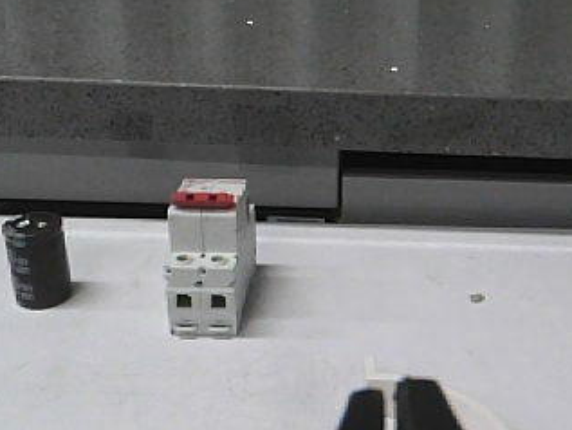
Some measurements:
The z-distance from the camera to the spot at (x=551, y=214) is 57.7 cm.
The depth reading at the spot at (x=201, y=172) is 58.2 cm.
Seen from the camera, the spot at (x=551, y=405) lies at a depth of 41.4 cm.
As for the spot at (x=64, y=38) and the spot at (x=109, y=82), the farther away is the spot at (x=64, y=38).
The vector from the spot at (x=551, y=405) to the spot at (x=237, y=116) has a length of 25.5 cm.
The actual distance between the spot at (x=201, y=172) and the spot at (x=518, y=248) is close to 21.0 cm.
